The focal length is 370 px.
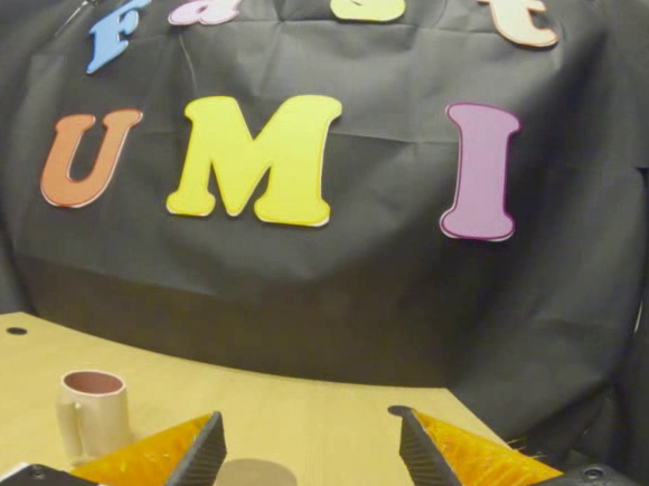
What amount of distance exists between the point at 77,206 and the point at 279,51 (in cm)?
67.9

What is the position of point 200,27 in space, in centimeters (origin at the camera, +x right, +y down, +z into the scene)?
(-34.3, -69.5, 78.8)

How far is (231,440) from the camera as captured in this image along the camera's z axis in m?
0.400

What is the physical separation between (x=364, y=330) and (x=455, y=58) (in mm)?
732

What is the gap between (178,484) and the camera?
0.078 m

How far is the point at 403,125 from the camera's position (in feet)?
2.267

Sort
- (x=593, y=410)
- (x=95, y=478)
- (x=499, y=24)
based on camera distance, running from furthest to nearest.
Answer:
1. (x=499, y=24)
2. (x=593, y=410)
3. (x=95, y=478)

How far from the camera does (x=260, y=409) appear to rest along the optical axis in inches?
20.54

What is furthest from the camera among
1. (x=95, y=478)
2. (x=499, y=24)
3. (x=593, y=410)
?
(x=499, y=24)

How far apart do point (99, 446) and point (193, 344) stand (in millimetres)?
465

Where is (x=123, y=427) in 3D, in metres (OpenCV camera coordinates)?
(-0.223, 0.229, 0.299)

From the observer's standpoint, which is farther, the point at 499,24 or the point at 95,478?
the point at 499,24

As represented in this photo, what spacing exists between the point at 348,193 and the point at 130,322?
0.599 metres

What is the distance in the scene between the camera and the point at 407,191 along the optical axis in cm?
66.9

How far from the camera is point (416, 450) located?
4.52 inches

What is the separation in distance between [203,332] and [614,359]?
89.8 cm

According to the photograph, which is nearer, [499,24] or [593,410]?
[593,410]

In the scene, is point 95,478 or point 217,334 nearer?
point 95,478

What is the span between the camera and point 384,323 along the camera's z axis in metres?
0.700

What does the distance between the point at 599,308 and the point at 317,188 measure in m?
0.652

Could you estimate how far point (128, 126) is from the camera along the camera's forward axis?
0.788m

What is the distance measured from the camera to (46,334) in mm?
658

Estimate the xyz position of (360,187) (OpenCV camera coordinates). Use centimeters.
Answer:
(7.2, -12.6, 69.5)
